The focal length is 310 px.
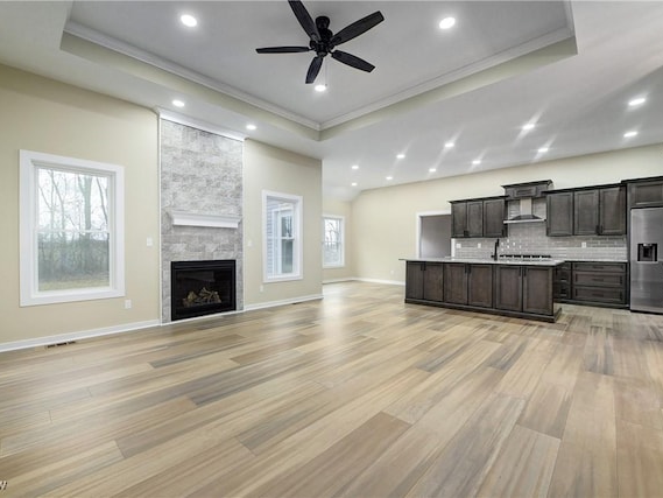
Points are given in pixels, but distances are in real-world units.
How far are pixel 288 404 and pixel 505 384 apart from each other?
1.83 m

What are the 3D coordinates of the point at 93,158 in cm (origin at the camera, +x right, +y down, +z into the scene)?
(-313, -119, 386)

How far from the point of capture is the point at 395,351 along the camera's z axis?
3423 millimetres

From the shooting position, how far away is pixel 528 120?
16.7 feet

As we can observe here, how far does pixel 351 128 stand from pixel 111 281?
4.42m

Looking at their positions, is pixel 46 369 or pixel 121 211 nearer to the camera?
pixel 46 369

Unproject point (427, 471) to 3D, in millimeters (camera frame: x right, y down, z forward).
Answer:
(486, 1146, 1615)

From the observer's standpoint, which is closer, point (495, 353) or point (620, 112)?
point (495, 353)

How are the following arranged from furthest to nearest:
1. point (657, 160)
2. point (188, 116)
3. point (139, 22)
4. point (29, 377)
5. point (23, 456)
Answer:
point (657, 160) → point (188, 116) → point (139, 22) → point (29, 377) → point (23, 456)

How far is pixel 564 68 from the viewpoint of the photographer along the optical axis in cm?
361

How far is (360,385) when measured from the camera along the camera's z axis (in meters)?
2.58

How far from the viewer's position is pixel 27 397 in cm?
226

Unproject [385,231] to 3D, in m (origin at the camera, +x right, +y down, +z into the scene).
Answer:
(1.72, -0.58, 10.22)

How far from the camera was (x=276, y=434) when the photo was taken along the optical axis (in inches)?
74.3

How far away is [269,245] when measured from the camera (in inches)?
253

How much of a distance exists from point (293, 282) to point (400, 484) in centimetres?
512

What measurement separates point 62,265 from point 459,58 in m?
5.61

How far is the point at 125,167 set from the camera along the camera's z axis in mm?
4153

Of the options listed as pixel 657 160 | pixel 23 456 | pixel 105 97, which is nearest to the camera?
pixel 23 456

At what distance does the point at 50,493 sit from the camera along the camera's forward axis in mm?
1371

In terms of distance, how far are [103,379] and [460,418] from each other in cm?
292

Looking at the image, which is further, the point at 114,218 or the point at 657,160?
the point at 657,160

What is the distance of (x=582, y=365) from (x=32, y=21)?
20.1 feet
